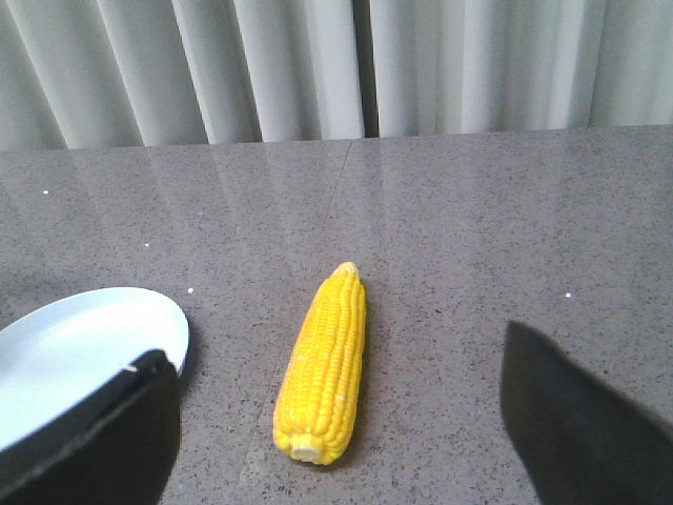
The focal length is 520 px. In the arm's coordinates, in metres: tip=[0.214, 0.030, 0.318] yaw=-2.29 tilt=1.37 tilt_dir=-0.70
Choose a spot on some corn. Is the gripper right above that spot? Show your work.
Corn: pixel (313, 415)
Spot straight below the gripper: below the image
Offset right in the image: about -0.040 m
Offset up in the image: about 0.125 m
Image right, in the arm's axes = (cos(yaw), sin(yaw)) = (cos(-2.29), sin(-2.29)) = (-0.659, -0.752)
Image up, in the arm's axes = (-sin(yaw), cos(yaw)) = (0.752, -0.659)
Move = offset right * image right + offset up * image up = -0.040 * (-0.659, -0.752) + 0.125 * (0.752, -0.659) = (0.120, -0.052) m
New position = tip + move = (0.214, 0.030) + (0.120, -0.052) = (0.334, -0.022) m
Distance to move = sqrt(0.120^2 + (-0.052)^2) = 0.131 m
Lined up (within 0.02 m)? 0.131 >= 0.02, so no
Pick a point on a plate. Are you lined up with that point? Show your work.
Plate: pixel (61, 351)
Spot straight below the gripper: below the image
Offset right in the image: about -0.264 m
Offset up in the image: about 0.241 m
Image right, in the arm's axes = (cos(yaw), sin(yaw)) = (cos(-2.29), sin(-2.29)) = (-0.659, -0.752)
Image up, in the arm's axes = (-sin(yaw), cos(yaw)) = (0.752, -0.659)
Move = offset right * image right + offset up * image up = -0.264 * (-0.659, -0.752) + 0.241 * (0.752, -0.659) = (0.355, 0.040) m
New position = tip + move = (0.214, 0.030) + (0.355, 0.040) = (0.569, 0.070) m
Distance to move = sqrt(0.355^2 + 0.040^2) = 0.357 m
Lined up (within 0.02 m)? 0.357 >= 0.02, so no
